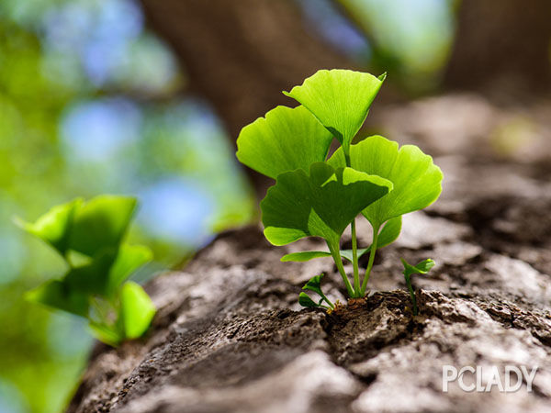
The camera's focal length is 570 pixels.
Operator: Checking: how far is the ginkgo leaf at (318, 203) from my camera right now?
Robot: 0.196 metres
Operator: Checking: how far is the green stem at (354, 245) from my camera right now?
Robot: 0.206 metres
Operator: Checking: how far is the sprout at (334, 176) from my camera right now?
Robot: 0.190 metres
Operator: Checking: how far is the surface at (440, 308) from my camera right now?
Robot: 0.209 metres
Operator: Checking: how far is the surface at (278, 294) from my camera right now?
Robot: 0.255 metres
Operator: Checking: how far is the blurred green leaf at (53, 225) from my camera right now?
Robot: 0.254 metres
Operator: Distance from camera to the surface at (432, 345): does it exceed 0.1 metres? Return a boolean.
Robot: true
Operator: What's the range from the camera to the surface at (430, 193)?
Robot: 0.199 metres
